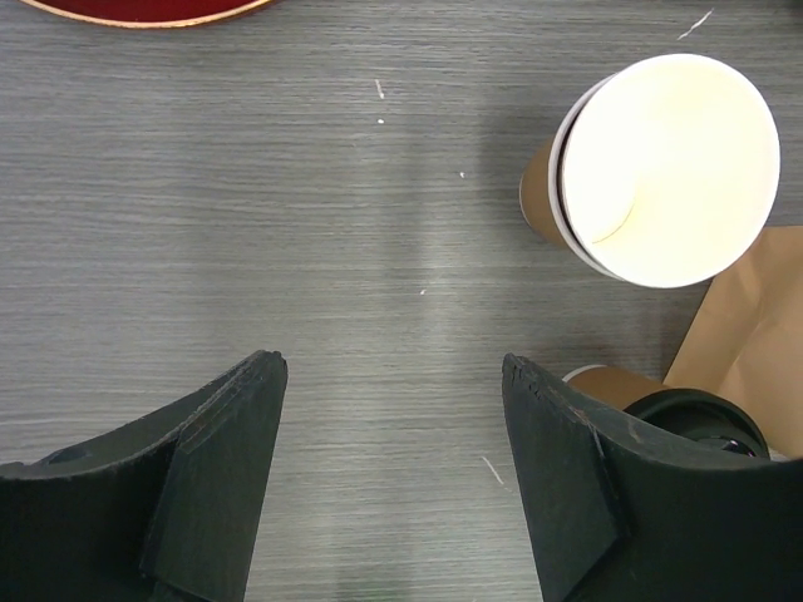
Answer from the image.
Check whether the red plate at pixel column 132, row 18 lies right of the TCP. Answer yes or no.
no
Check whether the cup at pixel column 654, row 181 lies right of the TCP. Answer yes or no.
yes
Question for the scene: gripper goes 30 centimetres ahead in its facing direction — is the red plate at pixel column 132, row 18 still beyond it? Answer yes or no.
no
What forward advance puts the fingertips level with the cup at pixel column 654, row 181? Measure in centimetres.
12.9
